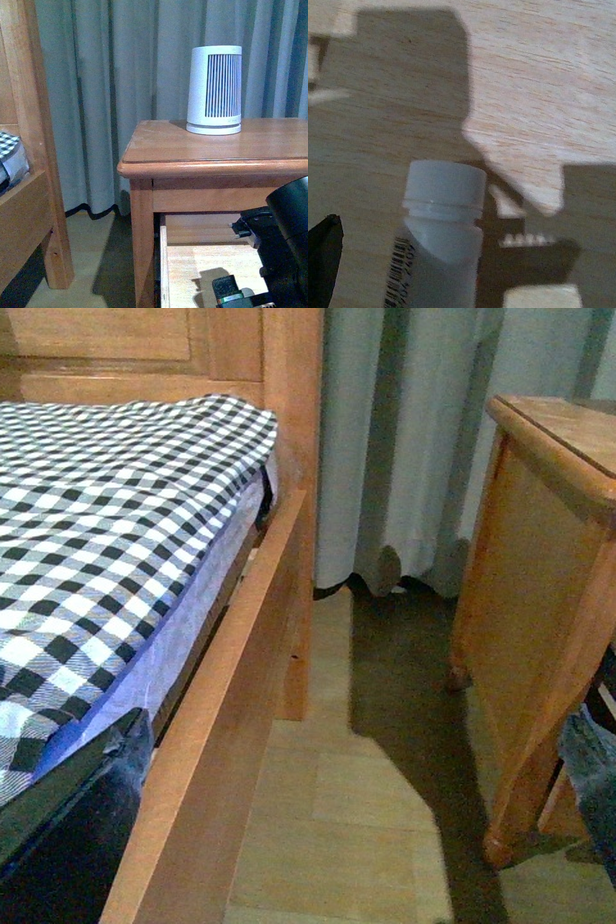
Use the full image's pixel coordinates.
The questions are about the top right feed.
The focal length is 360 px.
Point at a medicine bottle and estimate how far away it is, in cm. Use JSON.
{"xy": [432, 271], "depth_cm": 9.5}
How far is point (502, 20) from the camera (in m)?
0.150
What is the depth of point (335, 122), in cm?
14.2
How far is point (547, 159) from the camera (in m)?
0.138
